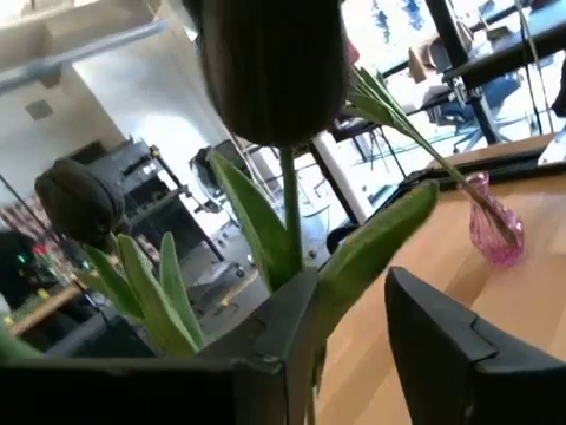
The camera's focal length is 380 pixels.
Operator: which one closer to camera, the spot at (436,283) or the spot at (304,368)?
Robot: the spot at (304,368)
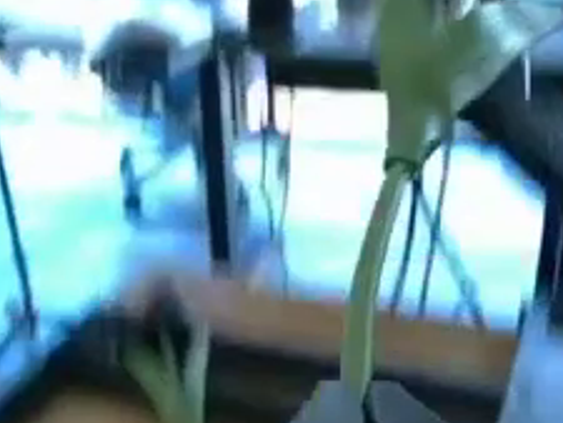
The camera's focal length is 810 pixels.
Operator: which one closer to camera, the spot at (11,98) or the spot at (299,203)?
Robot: the spot at (299,203)
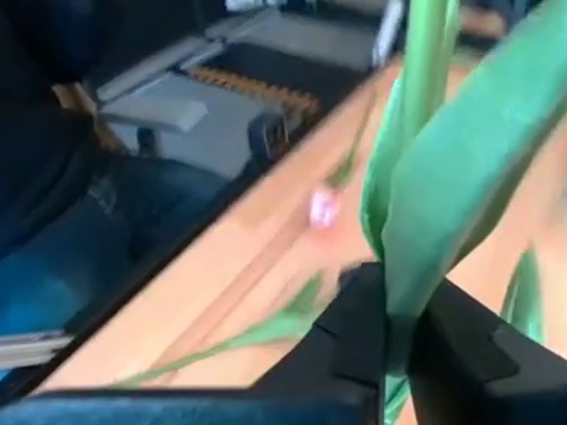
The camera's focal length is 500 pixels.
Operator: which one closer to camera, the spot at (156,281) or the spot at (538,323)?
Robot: the spot at (538,323)
